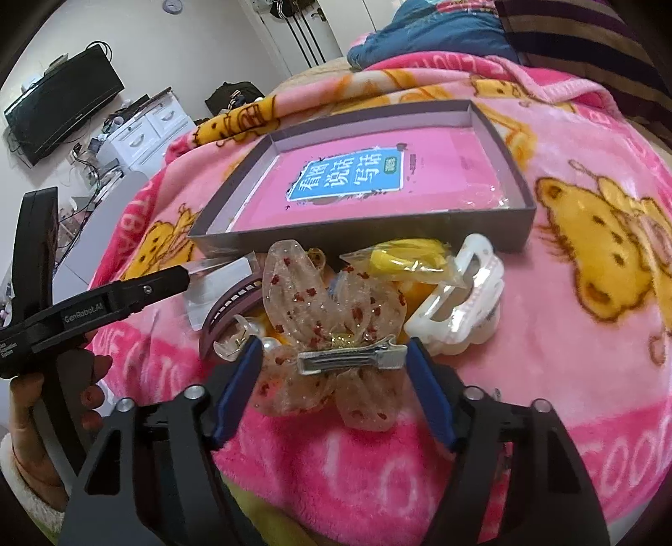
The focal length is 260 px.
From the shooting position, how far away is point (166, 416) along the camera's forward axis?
60 millimetres

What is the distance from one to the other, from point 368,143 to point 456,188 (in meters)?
0.149

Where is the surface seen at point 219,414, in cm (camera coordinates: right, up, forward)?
(-3.5, -4.1, 6.4)

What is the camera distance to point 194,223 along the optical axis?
24.6cm

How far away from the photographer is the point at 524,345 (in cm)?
11.5

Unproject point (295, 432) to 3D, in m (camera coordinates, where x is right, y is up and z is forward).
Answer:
(-0.024, -0.096, 0.136)

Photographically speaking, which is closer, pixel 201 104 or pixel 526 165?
pixel 526 165

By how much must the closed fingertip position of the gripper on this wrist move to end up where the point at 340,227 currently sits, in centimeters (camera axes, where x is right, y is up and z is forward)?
(0.3, 7.0, 4.1)

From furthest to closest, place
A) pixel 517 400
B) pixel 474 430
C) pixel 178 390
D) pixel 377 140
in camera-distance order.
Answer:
pixel 377 140, pixel 178 390, pixel 517 400, pixel 474 430

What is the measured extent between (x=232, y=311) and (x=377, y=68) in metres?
0.539

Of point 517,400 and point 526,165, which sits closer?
point 517,400

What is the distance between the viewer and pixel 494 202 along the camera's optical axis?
17.8cm

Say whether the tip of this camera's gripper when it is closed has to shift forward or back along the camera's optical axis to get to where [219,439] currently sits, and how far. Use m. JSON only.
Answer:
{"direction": "back", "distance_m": 0.071}

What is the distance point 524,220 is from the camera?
0.128 meters

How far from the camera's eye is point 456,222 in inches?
5.63

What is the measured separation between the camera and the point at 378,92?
0.390 metres

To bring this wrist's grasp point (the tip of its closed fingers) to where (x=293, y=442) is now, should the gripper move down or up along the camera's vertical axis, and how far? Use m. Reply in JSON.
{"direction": "down", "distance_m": 0.065}

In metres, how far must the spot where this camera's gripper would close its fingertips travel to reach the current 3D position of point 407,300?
0.046

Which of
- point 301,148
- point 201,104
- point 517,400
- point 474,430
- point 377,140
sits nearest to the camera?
point 474,430

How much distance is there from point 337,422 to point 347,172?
23.6cm

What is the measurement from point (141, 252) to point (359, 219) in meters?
0.397

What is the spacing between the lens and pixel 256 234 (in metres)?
0.197

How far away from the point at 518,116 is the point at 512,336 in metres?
0.324

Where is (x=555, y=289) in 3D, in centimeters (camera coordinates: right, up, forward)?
(14.5, -0.8, 12.3)

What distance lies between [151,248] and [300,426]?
38.1 cm

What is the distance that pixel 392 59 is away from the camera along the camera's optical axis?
38.9 centimetres
